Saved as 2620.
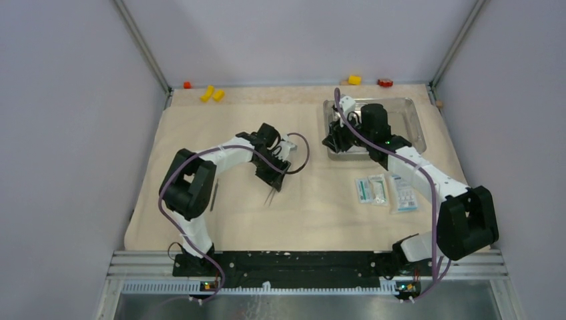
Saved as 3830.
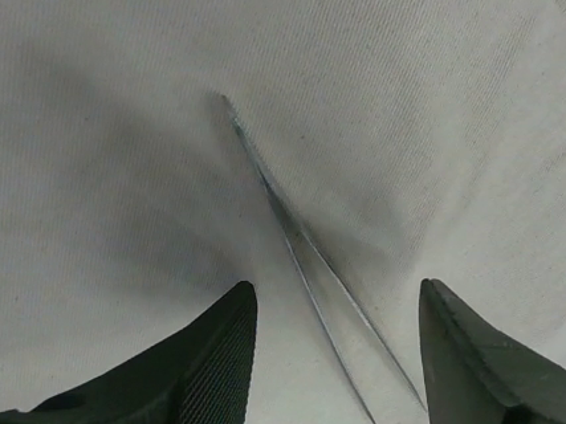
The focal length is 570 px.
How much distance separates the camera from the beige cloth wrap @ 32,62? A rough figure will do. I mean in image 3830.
0.11 m

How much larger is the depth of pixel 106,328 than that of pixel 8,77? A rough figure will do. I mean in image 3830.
0.04 m

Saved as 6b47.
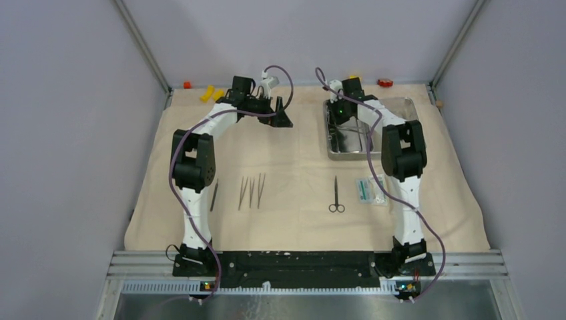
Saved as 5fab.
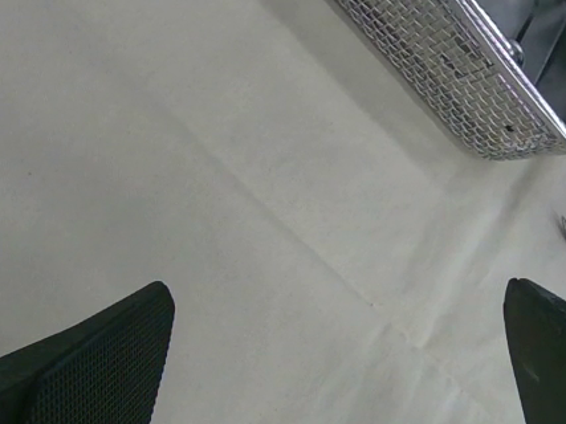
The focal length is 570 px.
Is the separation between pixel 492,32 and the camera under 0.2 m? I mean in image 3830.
yes

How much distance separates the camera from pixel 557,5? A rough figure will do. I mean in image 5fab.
0.36 m

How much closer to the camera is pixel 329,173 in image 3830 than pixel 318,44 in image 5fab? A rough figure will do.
0.15 m

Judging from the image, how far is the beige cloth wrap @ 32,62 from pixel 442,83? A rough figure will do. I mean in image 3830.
0.09 m

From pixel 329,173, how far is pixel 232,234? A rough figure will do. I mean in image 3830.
0.03 m

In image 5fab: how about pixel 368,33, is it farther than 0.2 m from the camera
yes

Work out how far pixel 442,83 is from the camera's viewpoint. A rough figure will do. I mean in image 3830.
0.13 m

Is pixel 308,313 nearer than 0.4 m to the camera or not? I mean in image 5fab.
yes

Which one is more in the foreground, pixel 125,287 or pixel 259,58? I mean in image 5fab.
pixel 125,287

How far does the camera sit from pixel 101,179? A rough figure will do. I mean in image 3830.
0.13 m

